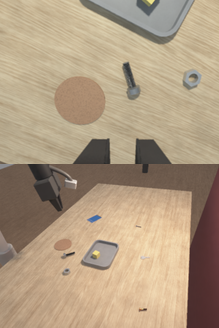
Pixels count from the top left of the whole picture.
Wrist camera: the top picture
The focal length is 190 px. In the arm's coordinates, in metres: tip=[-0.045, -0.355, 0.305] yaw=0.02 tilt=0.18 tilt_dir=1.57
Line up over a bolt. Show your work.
Bolt: at (131, 80)
Where the gripper would land: (123, 68)
Offset right in the picture ~ 0.014 m
Offset up in the picture ~ -0.018 m
Picture right, in the arm's axes = (cos(yaw), sin(yaw)) = (cos(0.02), sin(0.02)) = (1.000, 0.020)
Picture up, in the arm's axes = (-sin(yaw), cos(yaw)) = (-0.020, 1.000)
Move = offset right * picture right + offset up * picture up = 0.014 * (1.000, 0.020) + (-0.018) * (-0.020, 1.000) = (0.014, -0.018) m
New position = tip + move = (-0.045, -0.355) + (0.014, -0.018) = (-0.031, -0.373) m
Length of the move = sqrt(0.014**2 + (-0.018)**2) = 0.023 m
Lined up before the move (within 0.02 m)? 0.023 >= 0.02, so no
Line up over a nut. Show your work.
Nut: at (196, 79)
Where the gripper would land: (123, 68)
Offset right in the picture ~ 0.126 m
Offset up in the picture ~ -0.016 m
Picture right, in the arm's axes = (cos(yaw), sin(yaw)) = (cos(0.02), sin(0.02)) = (1.000, 0.020)
Picture up, in the arm's axes = (-sin(yaw), cos(yaw)) = (-0.020, 1.000)
Move = offset right * picture right + offset up * picture up = 0.126 * (1.000, 0.020) + (-0.016) * (-0.020, 1.000) = (0.126, -0.013) m
New position = tip + move = (-0.045, -0.355) + (0.126, -0.013) = (0.081, -0.368) m
Length of the move = sqrt(0.126**2 + (-0.013)**2) = 0.127 m
Lined up before the move (within 0.02 m)? 0.127 >= 0.02, so no
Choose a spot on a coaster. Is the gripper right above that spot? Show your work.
Coaster: at (79, 100)
Where the gripper would land: (123, 68)
Offset right in the picture ~ -0.076 m
Offset up in the picture ~ -0.058 m
Picture right, in the arm's axes = (cos(yaw), sin(yaw)) = (cos(0.02), sin(0.02)) = (1.000, 0.020)
Picture up, in the arm's axes = (-sin(yaw), cos(yaw)) = (-0.020, 1.000)
Move = offset right * picture right + offset up * picture up = -0.076 * (1.000, 0.020) + (-0.058) * (-0.020, 1.000) = (-0.075, -0.060) m
New position = tip + move = (-0.045, -0.355) + (-0.075, -0.060) = (-0.120, -0.415) m
Length of the move = sqrt((-0.075)**2 + (-0.060)**2) = 0.096 m
Lined up (within 0.02 m)? 0.096 >= 0.02, so no
